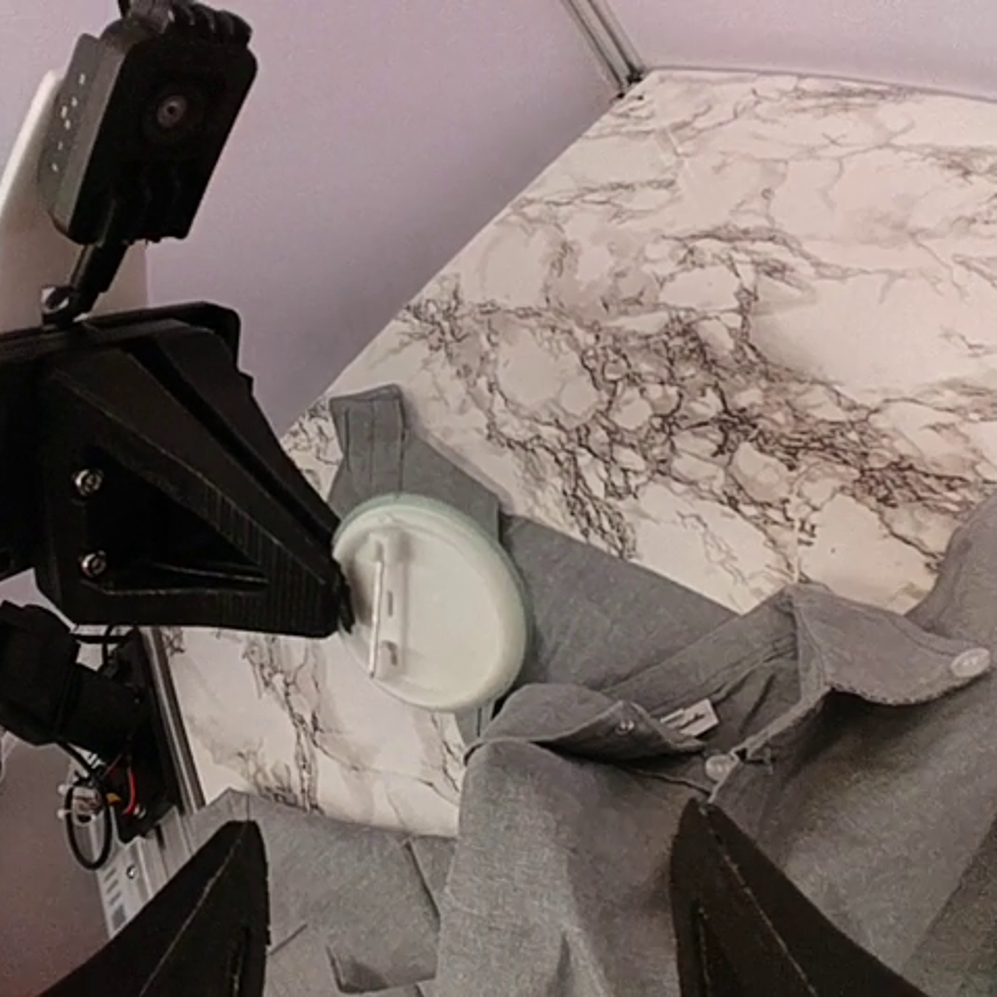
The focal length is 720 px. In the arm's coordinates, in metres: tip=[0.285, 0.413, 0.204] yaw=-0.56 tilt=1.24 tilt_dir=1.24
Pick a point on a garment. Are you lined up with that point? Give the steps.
Garment: pixel (925, 763)
Spot straight below the gripper: (656, 903)
Offset right in the image ≈ 0.070 m
Offset up in the image ≈ 0.022 m
Image right, in the arm's axes = (cos(yaw), sin(yaw)) = (cos(-0.56), sin(-0.56)) = (0.847, -0.531)
Image up, in the arm's axes = (-sin(yaw), cos(yaw)) = (0.531, 0.847)
Move = offset right * image right + offset up * image up = 0.070 * (0.847, -0.531) + 0.022 * (0.531, 0.847) = (0.071, -0.019) m
New position = tip + move = (0.285, 0.413) + (0.071, -0.019) = (0.356, 0.394) m
Length of the move = sqrt(0.071^2 + (-0.019)^2) = 0.073 m
Lined up (within 0.02 m)? 0.073 >= 0.02, so no
